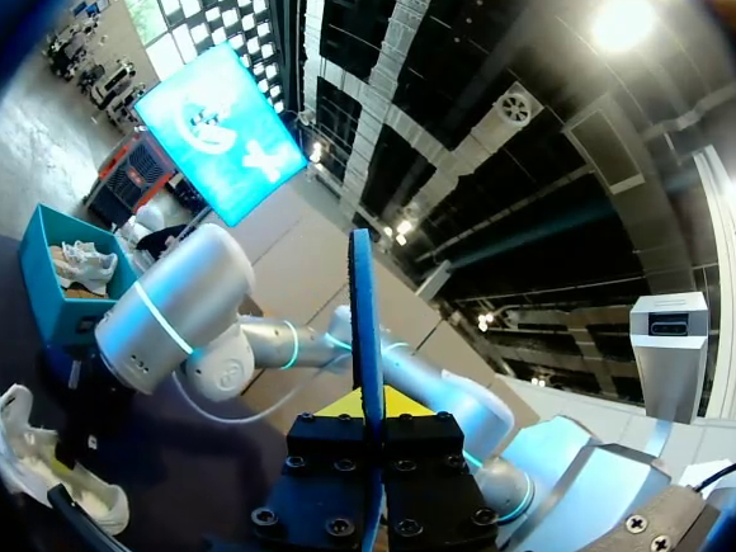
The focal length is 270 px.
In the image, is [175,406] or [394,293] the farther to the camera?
[394,293]

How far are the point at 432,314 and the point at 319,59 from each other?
681.1 centimetres

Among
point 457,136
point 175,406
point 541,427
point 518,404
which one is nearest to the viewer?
point 541,427

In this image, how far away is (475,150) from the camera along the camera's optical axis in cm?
476.9

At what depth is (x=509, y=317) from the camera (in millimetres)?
7861

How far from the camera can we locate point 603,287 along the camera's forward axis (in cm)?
435.3

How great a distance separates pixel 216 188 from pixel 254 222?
3.544ft

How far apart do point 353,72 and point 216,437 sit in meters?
6.930

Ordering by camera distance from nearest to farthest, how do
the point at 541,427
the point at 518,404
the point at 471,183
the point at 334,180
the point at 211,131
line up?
the point at 541,427 < the point at 211,131 < the point at 518,404 < the point at 471,183 < the point at 334,180

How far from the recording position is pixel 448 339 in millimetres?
2155

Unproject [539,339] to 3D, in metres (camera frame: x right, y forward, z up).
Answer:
(5.567, 7.256, -2.034)

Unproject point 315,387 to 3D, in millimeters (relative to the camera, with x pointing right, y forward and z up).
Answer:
(-438, 2036, -909)

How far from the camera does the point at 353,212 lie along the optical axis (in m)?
9.744

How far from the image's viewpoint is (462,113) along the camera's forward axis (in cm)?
447.8

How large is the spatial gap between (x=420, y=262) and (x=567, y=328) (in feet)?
18.092

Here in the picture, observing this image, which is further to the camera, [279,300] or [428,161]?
[428,161]

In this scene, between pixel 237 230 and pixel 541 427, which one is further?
pixel 237 230

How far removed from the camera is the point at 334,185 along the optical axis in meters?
9.392

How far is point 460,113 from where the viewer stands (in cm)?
452.6

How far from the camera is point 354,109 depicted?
6338mm

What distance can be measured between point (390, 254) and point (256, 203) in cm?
837.2

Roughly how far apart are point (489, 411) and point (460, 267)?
26.518 feet

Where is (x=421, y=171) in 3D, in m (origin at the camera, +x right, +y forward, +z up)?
(1.397, 6.611, 2.752)
